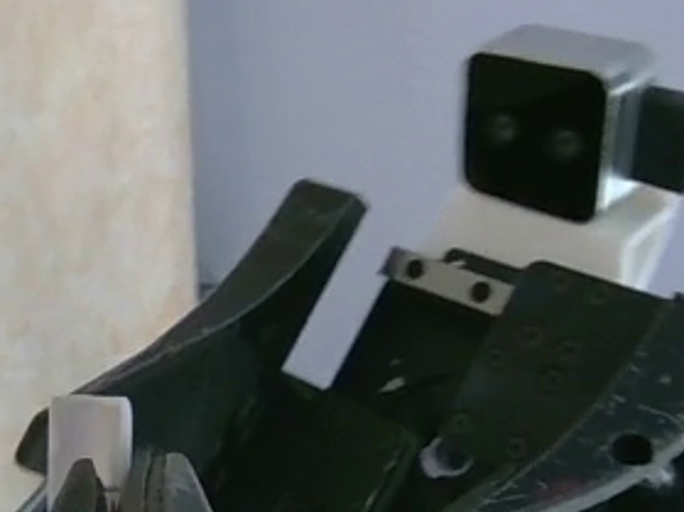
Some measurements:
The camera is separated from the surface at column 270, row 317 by 11 in.
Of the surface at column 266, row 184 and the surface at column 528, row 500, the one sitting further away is the surface at column 266, row 184.
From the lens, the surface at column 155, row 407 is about 9 in away.
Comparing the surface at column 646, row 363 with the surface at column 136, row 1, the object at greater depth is the surface at column 136, row 1.
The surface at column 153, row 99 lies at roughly 26 in from the camera.
